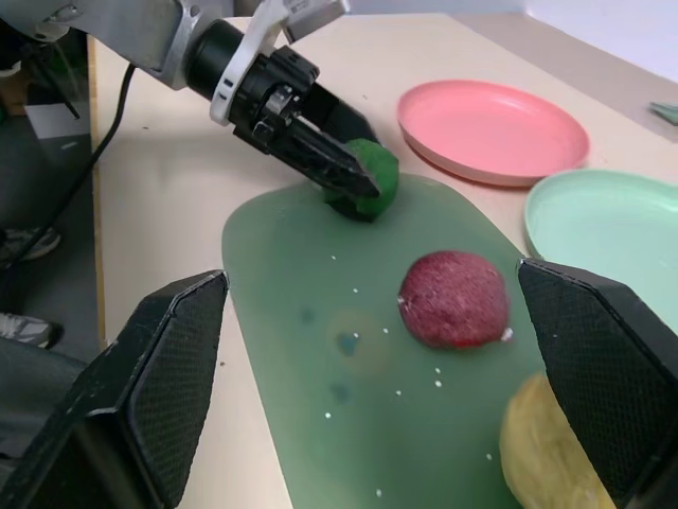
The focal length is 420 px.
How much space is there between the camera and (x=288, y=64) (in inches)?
10.09

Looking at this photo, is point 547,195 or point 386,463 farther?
point 547,195

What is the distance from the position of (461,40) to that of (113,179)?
573 millimetres

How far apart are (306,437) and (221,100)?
0.198m

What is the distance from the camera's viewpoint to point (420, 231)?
1.049ft

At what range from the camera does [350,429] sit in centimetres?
21.1

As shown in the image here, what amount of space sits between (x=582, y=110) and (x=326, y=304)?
1.446ft

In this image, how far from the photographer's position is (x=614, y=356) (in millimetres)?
67

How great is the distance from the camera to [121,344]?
2.50 inches

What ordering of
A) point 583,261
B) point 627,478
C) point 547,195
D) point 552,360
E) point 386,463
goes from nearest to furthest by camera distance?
point 627,478, point 552,360, point 386,463, point 583,261, point 547,195

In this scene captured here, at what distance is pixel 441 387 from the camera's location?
230 mm

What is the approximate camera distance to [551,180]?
35.8 centimetres

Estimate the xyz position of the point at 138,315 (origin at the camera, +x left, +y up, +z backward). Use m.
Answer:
(0.033, -0.010, -0.070)

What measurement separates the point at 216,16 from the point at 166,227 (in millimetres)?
147

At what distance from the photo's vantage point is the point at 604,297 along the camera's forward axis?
0.071 m

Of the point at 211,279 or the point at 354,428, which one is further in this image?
the point at 354,428

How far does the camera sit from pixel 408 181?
0.368 m

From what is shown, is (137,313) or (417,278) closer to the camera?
(137,313)

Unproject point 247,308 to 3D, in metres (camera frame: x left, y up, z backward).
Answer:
(0.055, -0.033, -0.261)

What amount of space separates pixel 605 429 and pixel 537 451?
0.355 feet

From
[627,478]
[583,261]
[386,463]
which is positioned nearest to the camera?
[627,478]

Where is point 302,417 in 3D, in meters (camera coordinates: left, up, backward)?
(0.017, -0.084, -0.214)

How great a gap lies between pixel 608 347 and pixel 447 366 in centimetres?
18.0
